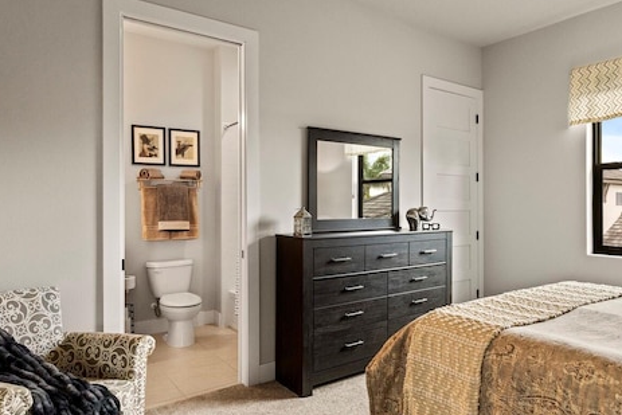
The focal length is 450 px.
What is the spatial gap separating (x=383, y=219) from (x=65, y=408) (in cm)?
266

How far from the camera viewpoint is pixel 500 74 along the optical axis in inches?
174

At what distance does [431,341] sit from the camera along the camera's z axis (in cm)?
191

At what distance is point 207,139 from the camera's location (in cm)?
496

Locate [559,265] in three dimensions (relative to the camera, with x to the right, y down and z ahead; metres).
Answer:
(2.25, 0.52, 3.87)

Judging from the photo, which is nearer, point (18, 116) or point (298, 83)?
point (18, 116)

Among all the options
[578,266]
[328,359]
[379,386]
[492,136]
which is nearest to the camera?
[379,386]

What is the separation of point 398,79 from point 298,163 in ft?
4.34

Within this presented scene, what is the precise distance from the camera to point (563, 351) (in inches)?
59.6

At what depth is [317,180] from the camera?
3452mm

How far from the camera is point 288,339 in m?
3.09

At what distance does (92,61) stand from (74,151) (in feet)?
1.70

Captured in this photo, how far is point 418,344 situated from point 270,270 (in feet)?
4.95

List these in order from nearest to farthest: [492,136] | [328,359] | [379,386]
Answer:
[379,386] < [328,359] < [492,136]

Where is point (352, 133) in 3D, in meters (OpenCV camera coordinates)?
(0.34, -0.59, 3.63)

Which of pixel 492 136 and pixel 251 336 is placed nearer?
pixel 251 336

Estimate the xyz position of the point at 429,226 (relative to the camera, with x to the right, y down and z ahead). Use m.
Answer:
(1.04, 0.17, 3.86)

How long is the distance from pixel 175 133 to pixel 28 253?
8.05 feet

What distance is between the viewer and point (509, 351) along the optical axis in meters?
1.64

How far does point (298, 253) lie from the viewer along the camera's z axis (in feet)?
9.67

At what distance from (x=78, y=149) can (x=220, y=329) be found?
103 inches

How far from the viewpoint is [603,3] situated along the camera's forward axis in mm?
3522

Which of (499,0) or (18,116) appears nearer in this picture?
(18,116)
